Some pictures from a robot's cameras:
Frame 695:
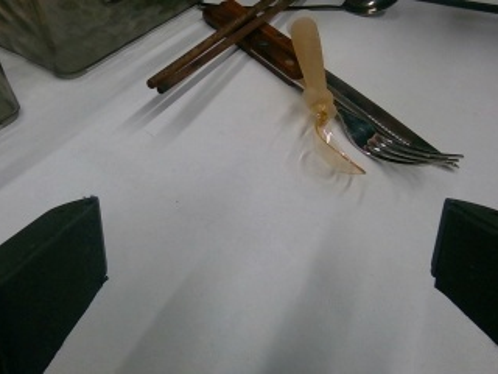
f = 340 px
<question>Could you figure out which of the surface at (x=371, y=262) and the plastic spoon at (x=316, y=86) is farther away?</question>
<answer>plastic spoon at (x=316, y=86)</answer>
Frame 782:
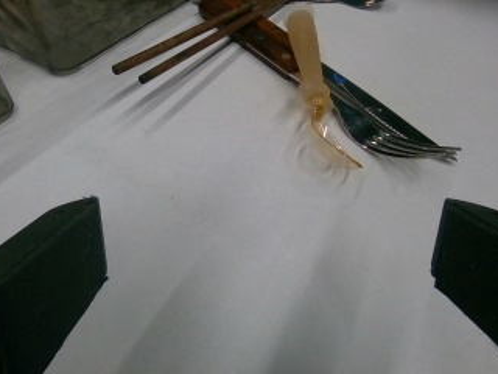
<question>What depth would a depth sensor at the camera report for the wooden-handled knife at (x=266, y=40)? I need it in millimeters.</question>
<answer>223</answer>
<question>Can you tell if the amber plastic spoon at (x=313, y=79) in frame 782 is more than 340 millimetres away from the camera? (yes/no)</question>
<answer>No.</answer>
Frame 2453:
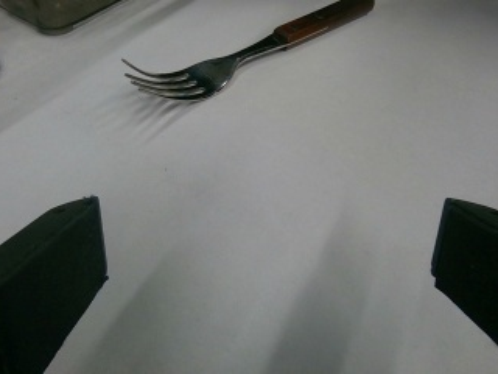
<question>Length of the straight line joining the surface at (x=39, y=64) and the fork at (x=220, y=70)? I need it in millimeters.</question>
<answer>91</answer>
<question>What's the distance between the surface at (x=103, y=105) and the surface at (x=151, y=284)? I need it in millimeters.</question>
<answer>90</answer>
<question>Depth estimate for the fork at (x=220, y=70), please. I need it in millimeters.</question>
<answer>180</answer>
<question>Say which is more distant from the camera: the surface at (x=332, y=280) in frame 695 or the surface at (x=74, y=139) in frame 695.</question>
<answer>surface at (x=74, y=139) in frame 695</answer>
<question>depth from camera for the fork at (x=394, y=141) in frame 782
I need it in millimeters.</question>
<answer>184</answer>
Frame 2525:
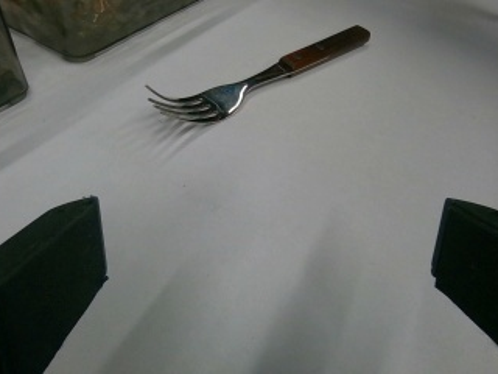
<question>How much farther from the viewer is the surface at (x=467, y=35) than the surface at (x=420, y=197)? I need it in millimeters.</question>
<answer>154</answer>
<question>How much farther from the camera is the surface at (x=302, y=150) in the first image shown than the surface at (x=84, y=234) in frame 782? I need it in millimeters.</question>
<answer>108</answer>
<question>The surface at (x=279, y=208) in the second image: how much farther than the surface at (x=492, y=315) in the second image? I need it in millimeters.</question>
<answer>82</answer>
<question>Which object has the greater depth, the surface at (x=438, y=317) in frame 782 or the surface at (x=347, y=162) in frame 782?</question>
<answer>surface at (x=347, y=162) in frame 782</answer>
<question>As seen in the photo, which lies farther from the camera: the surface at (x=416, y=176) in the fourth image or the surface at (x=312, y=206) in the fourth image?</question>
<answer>surface at (x=416, y=176) in the fourth image</answer>
